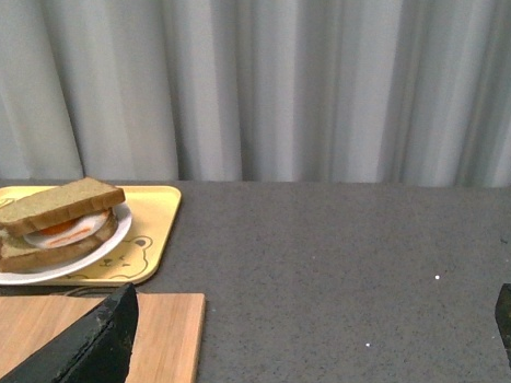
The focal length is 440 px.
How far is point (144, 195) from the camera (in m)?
0.710
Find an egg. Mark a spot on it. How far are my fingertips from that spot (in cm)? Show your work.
Where the fingertips would meet: pixel (306, 294), depth ~ 10.0 cm
Egg: pixel (76, 230), depth ~ 52.0 cm
Forward = object depth - fingertip depth = 52.0 - 10.0 = 42.0 cm
Right of the fingertips ~ -24.2 cm
Down from the fingertips ~ 1.8 cm
Total distance = sqrt(forward**2 + right**2 + down**2) = sqrt(42.0**2 + (-24.2)**2 + 1.8**2) = 48.5 cm
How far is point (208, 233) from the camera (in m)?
0.619
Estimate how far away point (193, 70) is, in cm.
67.4
